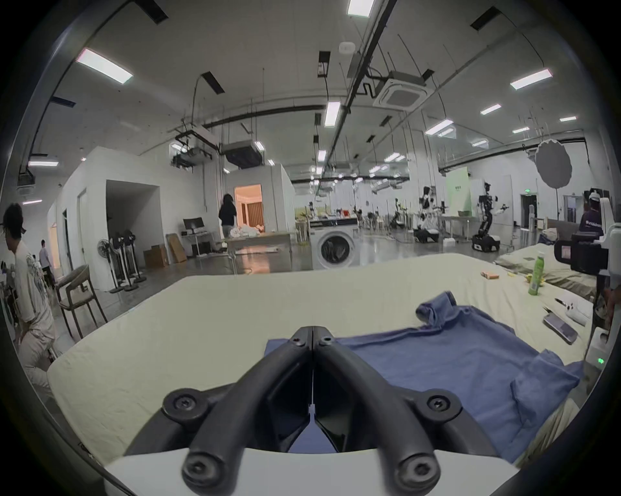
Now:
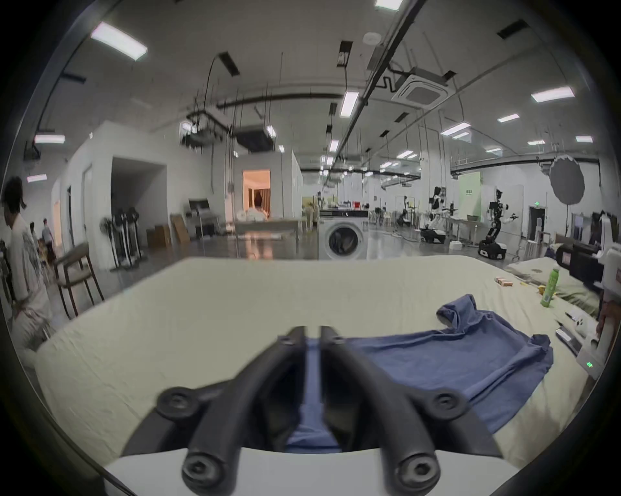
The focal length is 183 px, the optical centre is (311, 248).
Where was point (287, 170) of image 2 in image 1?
[277, 182]
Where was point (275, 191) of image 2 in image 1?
[267, 205]
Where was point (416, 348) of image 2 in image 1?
[393, 344]
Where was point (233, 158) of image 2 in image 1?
[223, 175]
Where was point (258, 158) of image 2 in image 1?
[249, 173]
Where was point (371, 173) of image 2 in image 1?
[361, 179]
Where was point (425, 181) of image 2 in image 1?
[415, 182]
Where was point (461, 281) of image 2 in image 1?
[445, 278]
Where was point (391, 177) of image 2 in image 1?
[381, 181]
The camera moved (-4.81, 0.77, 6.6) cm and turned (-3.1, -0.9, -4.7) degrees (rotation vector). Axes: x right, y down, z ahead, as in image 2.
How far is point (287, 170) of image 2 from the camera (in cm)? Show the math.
Same point in image 1: (277, 182)
Lens distortion: small
With the camera's turn undone = (277, 182) rotated by (3.1, 0.9, 4.7) degrees = (285, 168)
Parallax in x = 285 - 287 = -2 px, too small to triangulate
Depth by eye ≈ 643.3 cm
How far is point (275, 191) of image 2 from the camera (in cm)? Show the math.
Same point in image 1: (267, 205)
Lens distortion: small
With the camera's turn undone = (267, 205) rotated by (3.1, 0.9, 4.7) degrees = (274, 191)
Parallax in x = 274 - 275 = -1 px, too small to triangulate
Depth by eye ≈ 661.9 cm
